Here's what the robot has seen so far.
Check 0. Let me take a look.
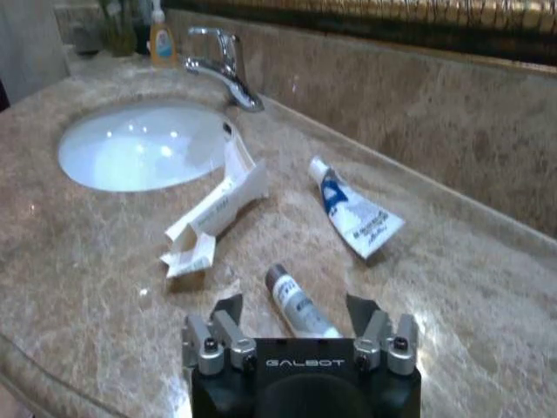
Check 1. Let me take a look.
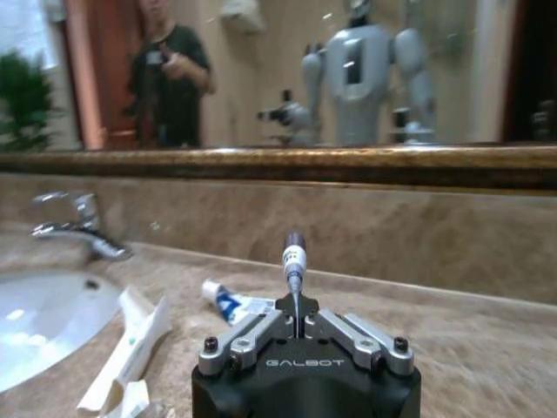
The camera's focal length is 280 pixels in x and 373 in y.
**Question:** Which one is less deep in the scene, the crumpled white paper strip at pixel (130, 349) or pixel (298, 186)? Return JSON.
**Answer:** {"result": "crumpled white paper strip at pixel (130, 349)"}

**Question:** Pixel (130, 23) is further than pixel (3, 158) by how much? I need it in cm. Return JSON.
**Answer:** {"result_cm": 134.8}

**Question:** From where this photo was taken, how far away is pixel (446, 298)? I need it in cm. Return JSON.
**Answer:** {"result_cm": 45.1}

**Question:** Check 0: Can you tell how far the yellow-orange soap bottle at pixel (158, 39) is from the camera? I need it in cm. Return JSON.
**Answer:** {"result_cm": 101.9}

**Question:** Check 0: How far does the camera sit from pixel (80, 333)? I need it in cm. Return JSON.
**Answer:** {"result_cm": 23.2}

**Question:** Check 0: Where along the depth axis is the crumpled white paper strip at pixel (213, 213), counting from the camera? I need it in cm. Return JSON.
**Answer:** {"result_cm": 29.6}

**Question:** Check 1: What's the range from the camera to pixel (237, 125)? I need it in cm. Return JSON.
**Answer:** {"result_cm": 277.6}

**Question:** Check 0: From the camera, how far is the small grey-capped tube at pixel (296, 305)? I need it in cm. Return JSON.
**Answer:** {"result_cm": 22.9}

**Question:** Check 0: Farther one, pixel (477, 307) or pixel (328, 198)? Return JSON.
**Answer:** {"result": "pixel (328, 198)"}

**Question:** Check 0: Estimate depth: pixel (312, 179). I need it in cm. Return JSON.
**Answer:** {"result_cm": 41.7}

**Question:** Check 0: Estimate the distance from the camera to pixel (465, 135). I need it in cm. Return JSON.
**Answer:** {"result_cm": 36.7}

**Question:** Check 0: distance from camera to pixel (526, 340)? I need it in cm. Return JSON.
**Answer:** {"result_cm": 22.9}

